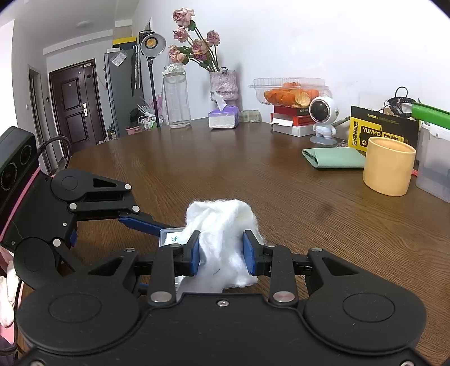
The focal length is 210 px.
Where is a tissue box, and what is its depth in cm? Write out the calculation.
Location: (227, 118)
Endpoints: (208, 117), (238, 117)
Apparent size = 238 − 208 = 30 px
Actual size ≈ 11.2 cm
Distance = focal length × actual size / apparent size = 210 × 11.2 / 30 = 78.4 cm
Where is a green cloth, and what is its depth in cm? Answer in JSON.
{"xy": [344, 158], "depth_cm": 37.7}
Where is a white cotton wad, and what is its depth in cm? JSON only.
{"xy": [221, 221], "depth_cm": 13.4}
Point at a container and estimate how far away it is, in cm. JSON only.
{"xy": [288, 92], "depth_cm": 56.0}
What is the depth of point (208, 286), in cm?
11.6
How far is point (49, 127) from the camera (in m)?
3.042
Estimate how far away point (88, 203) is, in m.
0.170
